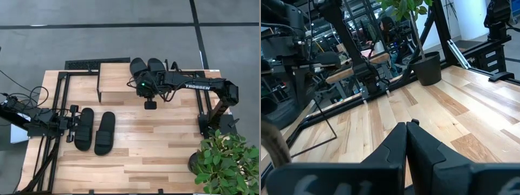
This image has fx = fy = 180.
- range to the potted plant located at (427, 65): 631 mm
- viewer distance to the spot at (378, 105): 689 mm
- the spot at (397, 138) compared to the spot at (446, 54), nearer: the spot at (397, 138)
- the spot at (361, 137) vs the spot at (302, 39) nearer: the spot at (302, 39)
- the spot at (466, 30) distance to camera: 4842 mm
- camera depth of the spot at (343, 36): 645 mm
